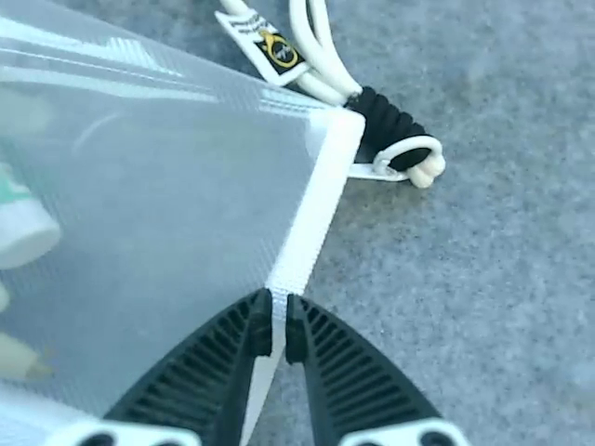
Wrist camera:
measured depth of point 555,196 - 164 mm.
camera depth of point 486,407 - 149 mm.
point 194,236 distance from lens - 145 mm.
viewer distance to point 354,51 - 164 mm.
point 469,325 distance to camera - 153 mm.
point 510,31 camera depth - 171 mm.
